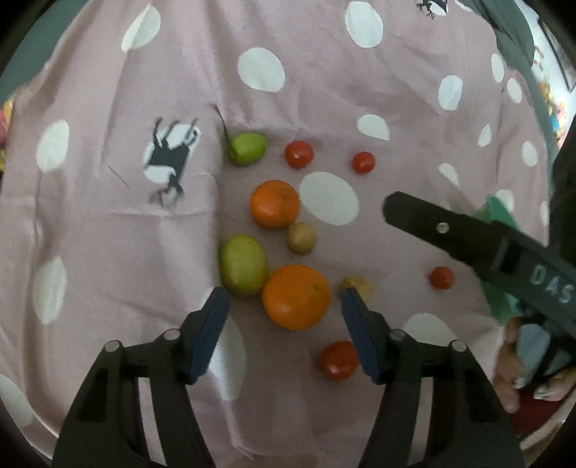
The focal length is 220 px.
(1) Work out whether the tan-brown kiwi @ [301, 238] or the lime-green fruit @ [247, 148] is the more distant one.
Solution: The lime-green fruit
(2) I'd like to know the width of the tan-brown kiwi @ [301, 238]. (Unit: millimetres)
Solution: 24 mm
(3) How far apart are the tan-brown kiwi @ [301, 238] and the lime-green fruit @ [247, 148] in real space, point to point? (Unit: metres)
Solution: 0.104 m
